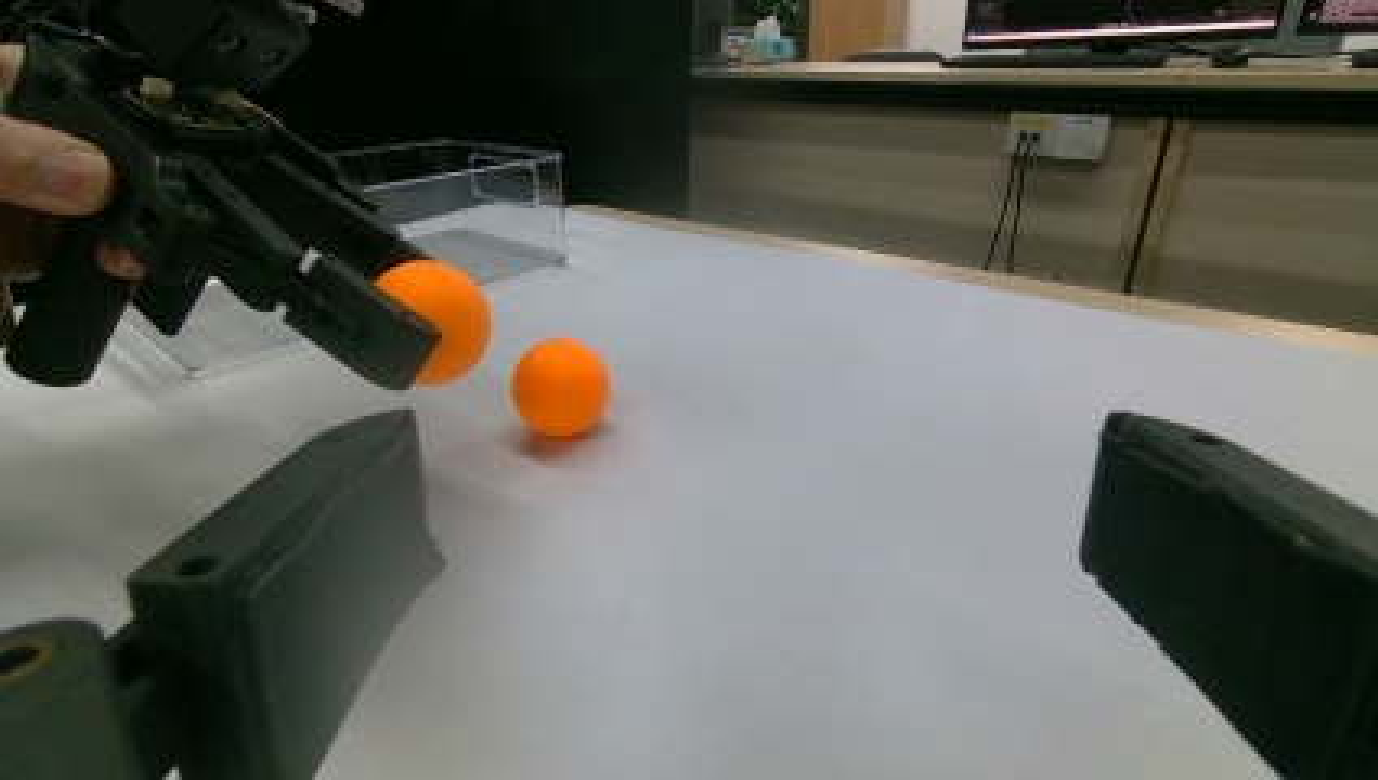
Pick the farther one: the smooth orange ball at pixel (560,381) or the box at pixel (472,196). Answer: box
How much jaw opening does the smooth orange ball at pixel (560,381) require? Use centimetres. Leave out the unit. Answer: 3.7
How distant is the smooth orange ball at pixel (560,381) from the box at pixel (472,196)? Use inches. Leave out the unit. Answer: 8.6
